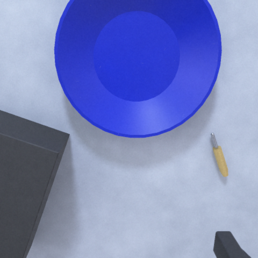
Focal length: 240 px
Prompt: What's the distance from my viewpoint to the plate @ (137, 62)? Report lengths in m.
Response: Approx. 0.24m.

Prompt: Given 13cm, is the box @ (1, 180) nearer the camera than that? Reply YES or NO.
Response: NO.

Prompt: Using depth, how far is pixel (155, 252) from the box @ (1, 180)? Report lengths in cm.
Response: Approx. 21cm.

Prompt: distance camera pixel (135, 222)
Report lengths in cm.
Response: Approx. 29cm.

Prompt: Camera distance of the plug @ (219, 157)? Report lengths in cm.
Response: Approx. 27cm.

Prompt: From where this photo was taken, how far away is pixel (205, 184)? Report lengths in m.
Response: Approx. 0.29m.

